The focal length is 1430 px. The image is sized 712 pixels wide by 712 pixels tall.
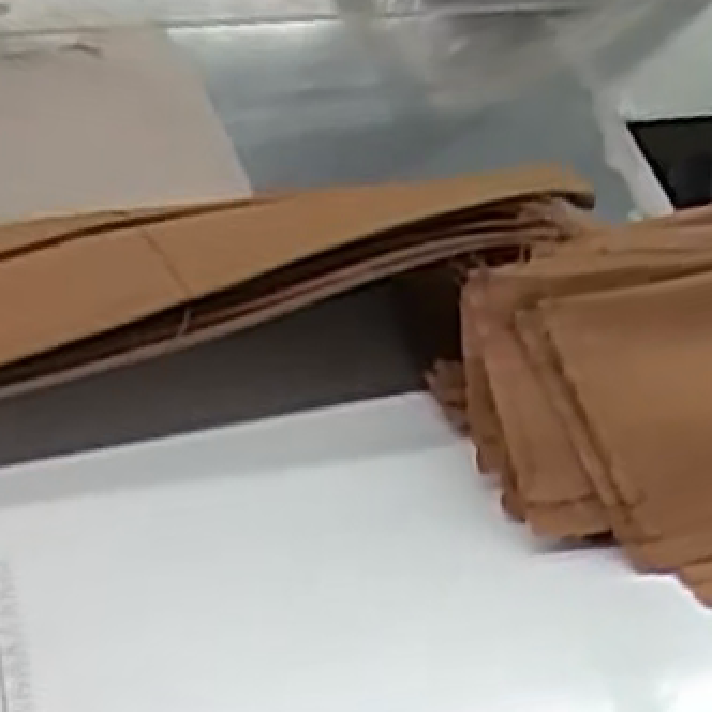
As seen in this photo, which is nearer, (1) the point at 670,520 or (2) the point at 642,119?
(1) the point at 670,520

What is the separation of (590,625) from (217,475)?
0.14 m

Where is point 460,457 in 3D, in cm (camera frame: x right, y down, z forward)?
(3.8, 3.7, 51.8)

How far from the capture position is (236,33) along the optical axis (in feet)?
3.20

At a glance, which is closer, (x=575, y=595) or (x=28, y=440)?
(x=575, y=595)

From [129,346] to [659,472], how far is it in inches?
7.72

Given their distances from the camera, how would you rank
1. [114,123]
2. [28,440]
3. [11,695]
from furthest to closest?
[114,123] → [28,440] → [11,695]

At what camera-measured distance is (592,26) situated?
1.04m

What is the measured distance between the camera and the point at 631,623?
0.47 metres

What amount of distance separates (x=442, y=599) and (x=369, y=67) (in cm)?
53.8

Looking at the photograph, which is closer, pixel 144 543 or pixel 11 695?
pixel 11 695

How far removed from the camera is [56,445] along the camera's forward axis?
0.52 meters

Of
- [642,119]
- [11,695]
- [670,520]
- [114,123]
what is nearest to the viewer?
[11,695]

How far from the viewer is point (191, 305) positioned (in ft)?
1.73

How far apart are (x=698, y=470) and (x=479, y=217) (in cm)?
14.7

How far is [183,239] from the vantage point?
58.2 centimetres

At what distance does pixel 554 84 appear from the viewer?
1048 millimetres

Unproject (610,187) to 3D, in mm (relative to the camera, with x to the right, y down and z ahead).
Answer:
(170, -113, 944)

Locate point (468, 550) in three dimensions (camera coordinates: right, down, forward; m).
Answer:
(0.038, 0.066, 0.480)

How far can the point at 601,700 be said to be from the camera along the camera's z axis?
498 millimetres

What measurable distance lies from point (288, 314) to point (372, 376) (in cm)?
4.1

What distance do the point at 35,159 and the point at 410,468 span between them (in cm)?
47.0

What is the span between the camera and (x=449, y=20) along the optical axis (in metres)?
1.00
